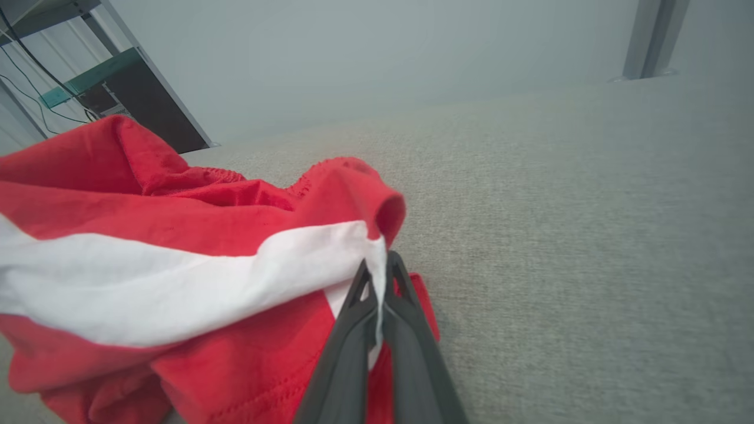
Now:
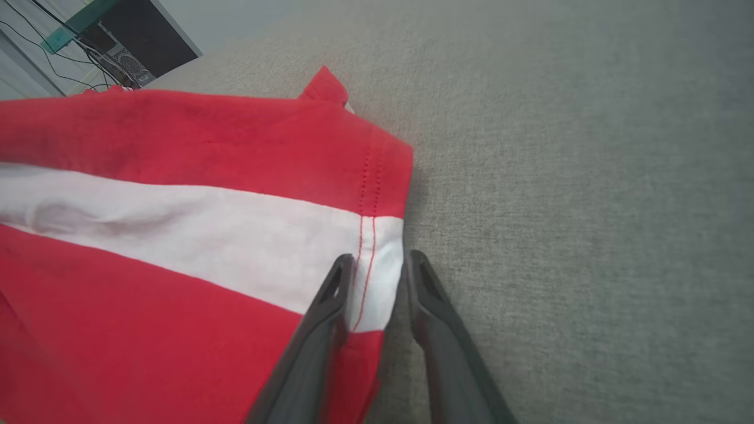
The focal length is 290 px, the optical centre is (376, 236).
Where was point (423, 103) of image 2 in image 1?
[484, 365]
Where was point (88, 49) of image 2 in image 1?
[85, 109]
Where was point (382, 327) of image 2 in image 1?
moved
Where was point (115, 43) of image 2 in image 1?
[116, 104]
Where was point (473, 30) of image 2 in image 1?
[529, 250]
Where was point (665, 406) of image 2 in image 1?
out of view
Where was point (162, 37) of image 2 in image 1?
[164, 101]
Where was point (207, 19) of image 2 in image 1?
[212, 103]
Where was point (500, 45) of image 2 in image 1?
[570, 291]
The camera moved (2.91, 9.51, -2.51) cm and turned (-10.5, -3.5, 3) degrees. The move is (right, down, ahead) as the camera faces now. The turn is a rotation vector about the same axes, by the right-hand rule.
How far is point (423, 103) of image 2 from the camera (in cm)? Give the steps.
Same point in image 1: (484, 365)
Lens distortion: small
Without the rotation = (484, 365) rotated by (10.5, 3.5, -3) degrees = (503, 302)
Shift in y = 302 − 103 = 199 px
Pixels from centre = 302 − 236 = 66 px
Depth = (focal length × move down − pixels from centre × move ahead) / shift = (290 × 9.51 − 66 × (-2.51)) / 199 = (2757.9 − (-165.66)) / 199 = 2923.56 / 199 = 14.7 cm
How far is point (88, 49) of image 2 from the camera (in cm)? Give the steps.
Same point in image 1: (85, 109)
Lens distortion: too large to triangulate
Depth ≈ 106.0 cm
